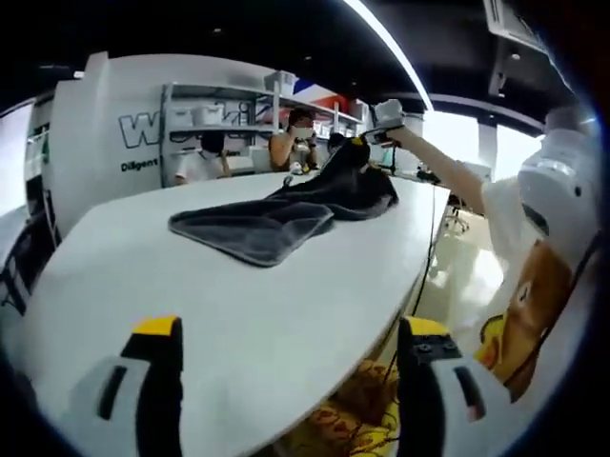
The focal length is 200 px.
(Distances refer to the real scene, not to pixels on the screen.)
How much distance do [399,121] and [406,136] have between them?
4.8 cm

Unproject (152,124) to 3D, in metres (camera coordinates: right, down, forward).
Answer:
(-1.943, -1.353, 1.794)

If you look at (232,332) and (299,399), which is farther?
(232,332)

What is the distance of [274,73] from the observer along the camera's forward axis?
274.2cm

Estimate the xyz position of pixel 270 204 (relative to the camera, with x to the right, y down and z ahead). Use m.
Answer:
(-0.077, -0.059, 0.487)

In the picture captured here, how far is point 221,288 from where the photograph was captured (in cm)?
25.9

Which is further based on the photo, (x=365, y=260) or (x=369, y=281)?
(x=365, y=260)

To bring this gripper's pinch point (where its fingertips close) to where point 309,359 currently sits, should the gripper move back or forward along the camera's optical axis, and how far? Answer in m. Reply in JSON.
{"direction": "forward", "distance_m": 0.039}

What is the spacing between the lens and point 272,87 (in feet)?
9.32

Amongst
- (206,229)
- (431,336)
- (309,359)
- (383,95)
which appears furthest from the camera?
(383,95)

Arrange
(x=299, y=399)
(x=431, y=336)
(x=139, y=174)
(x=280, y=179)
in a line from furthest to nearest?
(x=139, y=174) → (x=280, y=179) → (x=299, y=399) → (x=431, y=336)

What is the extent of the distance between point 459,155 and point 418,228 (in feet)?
19.87

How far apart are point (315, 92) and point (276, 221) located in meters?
4.77

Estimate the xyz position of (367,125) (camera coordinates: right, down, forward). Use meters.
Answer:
(1.932, -3.026, 5.101)

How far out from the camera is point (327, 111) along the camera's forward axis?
3.80 metres

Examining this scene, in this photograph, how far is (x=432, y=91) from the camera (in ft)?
12.11

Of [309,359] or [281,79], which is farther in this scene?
[281,79]

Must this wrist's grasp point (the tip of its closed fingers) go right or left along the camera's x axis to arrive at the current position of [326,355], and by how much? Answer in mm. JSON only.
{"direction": "right", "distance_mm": 27}

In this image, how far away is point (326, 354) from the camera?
0.555 ft

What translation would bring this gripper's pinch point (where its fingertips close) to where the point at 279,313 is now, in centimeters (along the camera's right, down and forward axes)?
(-2.3, 5.1, 9.8)

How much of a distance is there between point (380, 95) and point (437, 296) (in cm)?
591.1

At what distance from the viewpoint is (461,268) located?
1.80 meters

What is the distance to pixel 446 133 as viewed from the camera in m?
4.33

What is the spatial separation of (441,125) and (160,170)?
22.668 ft

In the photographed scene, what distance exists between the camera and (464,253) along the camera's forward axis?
84.48 inches

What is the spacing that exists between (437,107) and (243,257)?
6.86m

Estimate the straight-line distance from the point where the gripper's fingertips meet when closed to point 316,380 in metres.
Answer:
0.09
